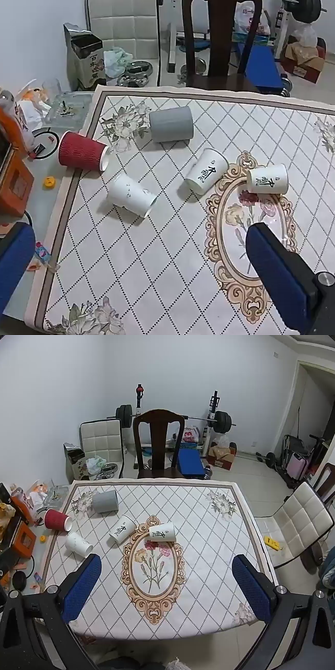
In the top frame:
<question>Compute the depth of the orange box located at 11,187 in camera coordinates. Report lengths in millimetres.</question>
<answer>Estimated at 522 mm.</answer>
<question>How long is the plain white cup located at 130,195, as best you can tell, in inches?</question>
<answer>Around 3.9 in long.</answer>
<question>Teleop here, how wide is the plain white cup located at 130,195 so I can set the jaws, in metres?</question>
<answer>I'd put it at 0.060 m.</answer>
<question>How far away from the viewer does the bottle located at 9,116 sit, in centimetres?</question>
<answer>Approximately 56.8 cm.</answer>
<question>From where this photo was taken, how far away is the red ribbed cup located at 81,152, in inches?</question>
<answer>It's 23.0 in away.</answer>
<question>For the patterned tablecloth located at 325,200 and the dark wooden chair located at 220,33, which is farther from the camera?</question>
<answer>The dark wooden chair is further away.</answer>
